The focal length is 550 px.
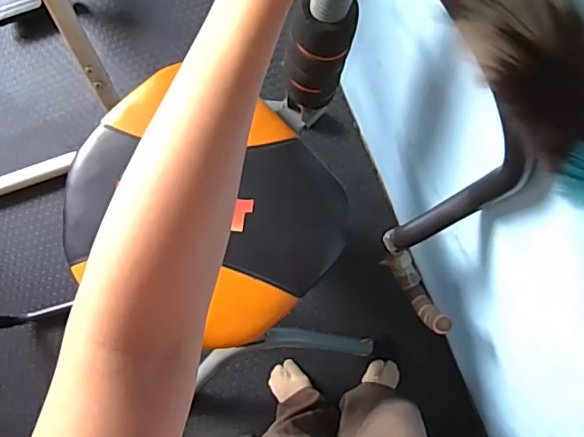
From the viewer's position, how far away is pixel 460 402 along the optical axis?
127.2 cm

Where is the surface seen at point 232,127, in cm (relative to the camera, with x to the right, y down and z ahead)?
(-2.7, -4.0, 24.2)

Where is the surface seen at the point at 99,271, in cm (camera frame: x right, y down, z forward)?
(-7.9, 2.5, 21.8)

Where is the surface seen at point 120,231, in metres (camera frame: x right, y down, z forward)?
(-0.071, 0.007, 0.221)

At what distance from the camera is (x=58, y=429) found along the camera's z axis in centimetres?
19.4

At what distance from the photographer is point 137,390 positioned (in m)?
0.207

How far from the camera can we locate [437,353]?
4.171 feet

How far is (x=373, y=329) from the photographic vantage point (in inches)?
49.09

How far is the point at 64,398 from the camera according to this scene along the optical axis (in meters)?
0.202

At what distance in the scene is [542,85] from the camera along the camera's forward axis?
0.341 metres

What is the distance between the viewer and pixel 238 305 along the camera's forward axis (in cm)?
80.0

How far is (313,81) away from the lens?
69.8 cm
